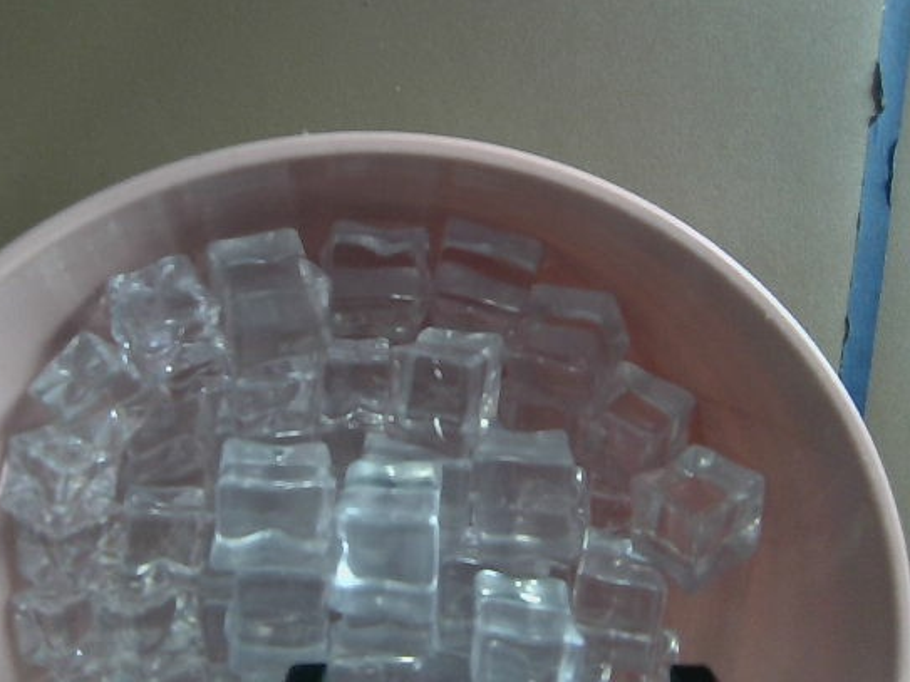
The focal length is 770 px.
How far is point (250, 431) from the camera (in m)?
0.175
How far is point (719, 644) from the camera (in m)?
0.189
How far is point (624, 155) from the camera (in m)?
0.230
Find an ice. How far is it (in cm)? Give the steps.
Pixel: (699, 506)
Edges: (640, 549), (760, 475)
Size in pixels = sqrt((760 - 640)**2 + (549 - 475)**2) = 141 px
Real size ~ 3.3 cm
Depth = focal length * real size / size in pixels = 770 * 3.3 / 141 = 18.0 cm
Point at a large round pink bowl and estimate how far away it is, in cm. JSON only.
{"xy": [818, 610], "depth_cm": 16.2}
